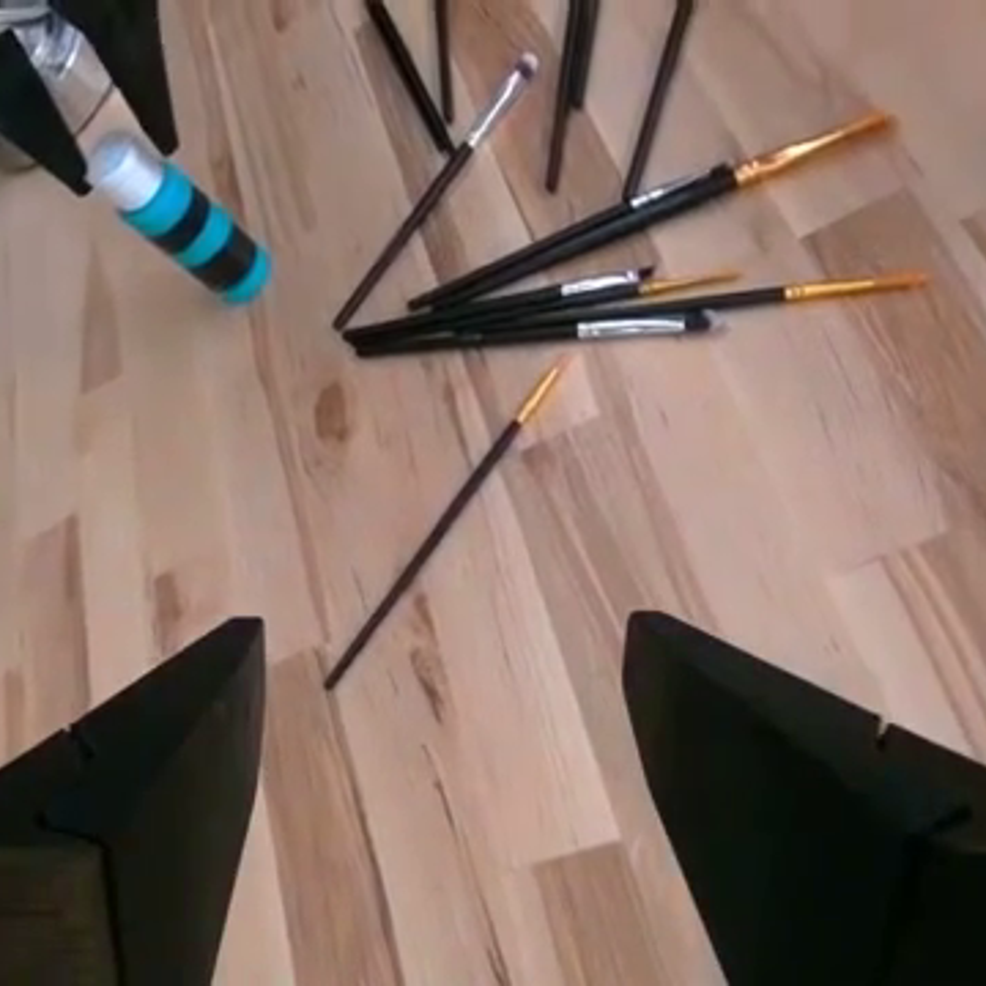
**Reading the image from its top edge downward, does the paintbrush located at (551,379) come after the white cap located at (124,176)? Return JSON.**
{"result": "yes"}

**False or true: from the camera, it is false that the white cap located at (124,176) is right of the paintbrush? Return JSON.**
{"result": "true"}

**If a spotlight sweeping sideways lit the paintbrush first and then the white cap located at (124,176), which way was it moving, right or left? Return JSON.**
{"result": "left"}

